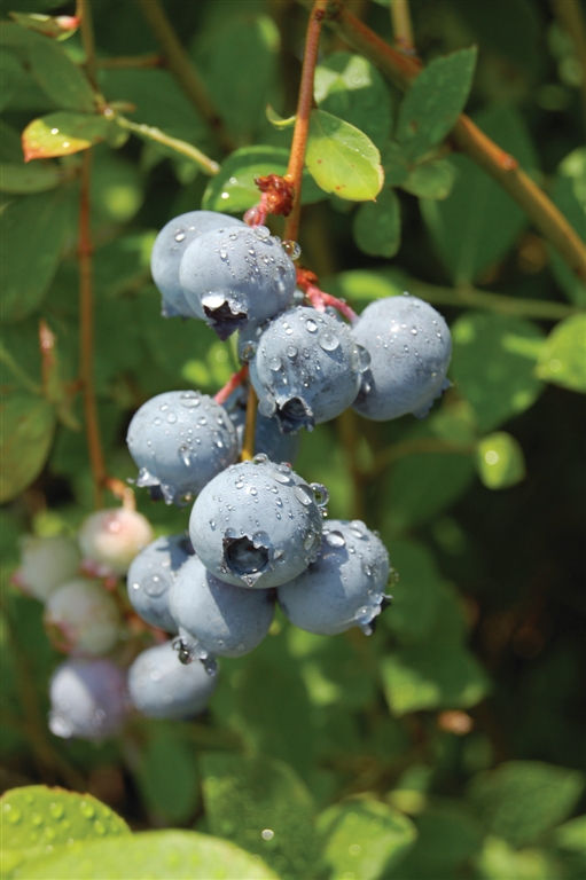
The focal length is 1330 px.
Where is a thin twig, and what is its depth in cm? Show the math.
Location: (90, 332)
Edges: (86, 150), (96, 508)
Apparent size = √((96 − 86)² + (508 − 150)²) = 358 px
Actual size ≈ 5.3 cm
Distance = focal length × actual size / apparent size = 1330 × 5.3 / 358 = 19.7 cm
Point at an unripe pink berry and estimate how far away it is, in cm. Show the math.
Location: (83, 618)
Edges: (55, 590), (111, 647)
Apparent size = √((111 − 55)² + (647 − 590)²) = 80 px
Actual size ≈ 1.2 cm
Distance = focal length × actual size / apparent size = 1330 × 1.2 / 80 = 19.9 cm
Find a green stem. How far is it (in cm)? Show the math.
Location: (170, 143)
Edges: (116, 117), (219, 169)
Apparent size = √((219 − 116)² + (169 − 117)²) = 115 px
Actual size ≈ 1.6 cm
Distance = focal length × actual size / apparent size = 1330 × 1.6 / 115 = 18.5 cm
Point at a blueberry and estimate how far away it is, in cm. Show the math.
Location: (257, 524)
Edges: (194, 548), (326, 497)
Apparent size = √((326 − 194)² + (548 − 497)²) = 142 px
Actual size ≈ 1.5 cm
Distance = focal length × actual size / apparent size = 1330 × 1.5 / 142 = 14.0 cm
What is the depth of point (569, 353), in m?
0.204
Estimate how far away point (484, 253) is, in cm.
24.0
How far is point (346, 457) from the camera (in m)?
0.261
